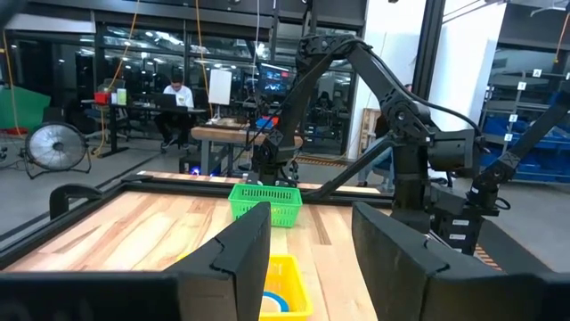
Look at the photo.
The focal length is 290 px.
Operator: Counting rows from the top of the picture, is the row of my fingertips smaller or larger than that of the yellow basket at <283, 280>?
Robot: Smaller.
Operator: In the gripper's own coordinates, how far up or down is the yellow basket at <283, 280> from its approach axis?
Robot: 22.7 cm down.
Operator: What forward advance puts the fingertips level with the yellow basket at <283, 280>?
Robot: Approximately 21.7 cm.
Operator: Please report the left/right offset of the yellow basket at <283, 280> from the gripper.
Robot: 1.6 cm to the left.
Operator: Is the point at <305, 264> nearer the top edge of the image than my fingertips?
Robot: No.
